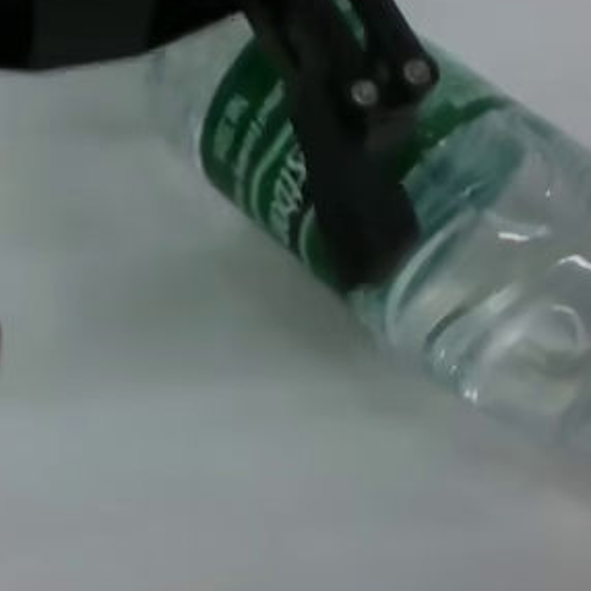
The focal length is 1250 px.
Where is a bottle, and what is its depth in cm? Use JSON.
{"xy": [480, 263], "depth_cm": 25.1}
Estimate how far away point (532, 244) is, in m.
0.250
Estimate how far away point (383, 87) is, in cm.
19.4
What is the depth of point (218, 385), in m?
0.295
